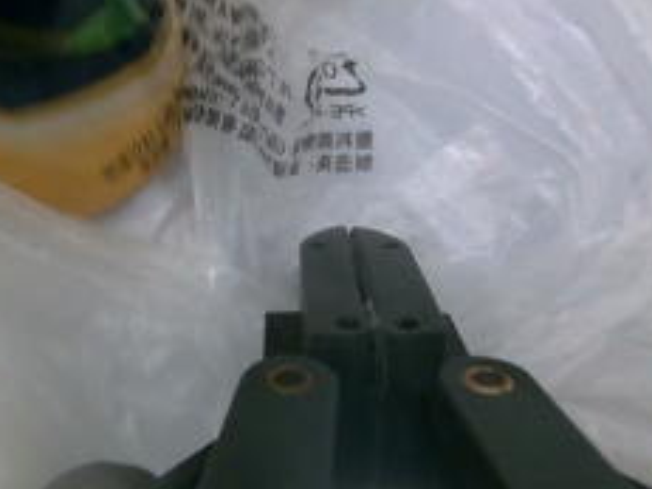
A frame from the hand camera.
What distance is there between the surface at (280, 425) and the surface at (297, 419)? Answer in centimeters.
Answer: 0.2 cm.
Depth estimate for the surface at (379, 450), please.
[1] 4.5 cm
[2] 8.1 cm
Answer: 2
Give an estimate of the distance between the surface at (269, 462) and the surface at (244, 439). Answer in centimeters.
Answer: 0.4 cm.
How far is the surface at (402, 453) to the surface at (379, 450)? Answer in centimeters.
Answer: 0.3 cm.
Quick one: depth of the surface at (402, 453)?
[1] 8.1 cm
[2] 3.8 cm
Answer: 1
